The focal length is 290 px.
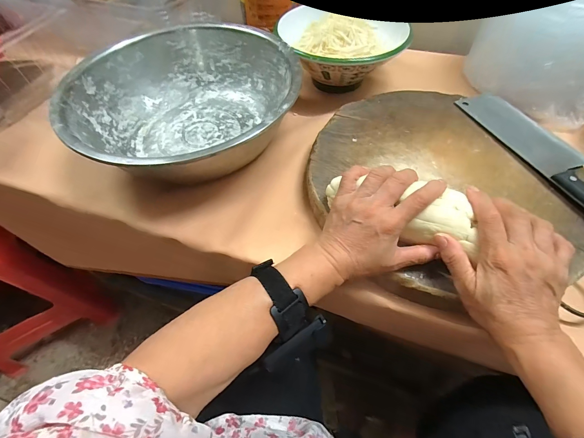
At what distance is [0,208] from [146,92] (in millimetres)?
352

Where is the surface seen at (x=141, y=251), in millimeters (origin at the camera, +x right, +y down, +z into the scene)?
(-418, 91, 791)

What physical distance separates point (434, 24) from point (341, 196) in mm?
601

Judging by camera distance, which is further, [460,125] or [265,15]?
[265,15]

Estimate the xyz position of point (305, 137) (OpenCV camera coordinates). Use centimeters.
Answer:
(2.4, -13.8, 48.3)

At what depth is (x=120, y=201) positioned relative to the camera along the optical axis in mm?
420

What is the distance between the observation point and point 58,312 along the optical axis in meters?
0.913

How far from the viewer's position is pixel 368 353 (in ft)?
3.043

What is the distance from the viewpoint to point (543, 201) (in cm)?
35.1

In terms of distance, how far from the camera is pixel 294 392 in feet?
1.470

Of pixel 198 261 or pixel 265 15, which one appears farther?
pixel 198 261

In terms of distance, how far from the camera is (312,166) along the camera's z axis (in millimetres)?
396

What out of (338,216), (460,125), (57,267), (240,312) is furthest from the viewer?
(57,267)

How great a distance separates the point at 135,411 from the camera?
16.2 cm

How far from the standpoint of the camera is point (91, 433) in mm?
152

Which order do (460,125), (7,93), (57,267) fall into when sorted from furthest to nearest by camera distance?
1. (57,267)
2. (7,93)
3. (460,125)

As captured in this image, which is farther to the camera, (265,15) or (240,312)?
(265,15)

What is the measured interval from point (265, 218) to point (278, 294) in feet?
0.526

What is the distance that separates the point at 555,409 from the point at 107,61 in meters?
0.692

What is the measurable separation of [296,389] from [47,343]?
0.940 meters

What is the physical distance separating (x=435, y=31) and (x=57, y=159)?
80.7 cm

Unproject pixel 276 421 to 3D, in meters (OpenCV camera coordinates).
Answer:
(-0.021, 0.264, 0.372)

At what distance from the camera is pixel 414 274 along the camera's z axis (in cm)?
30.3
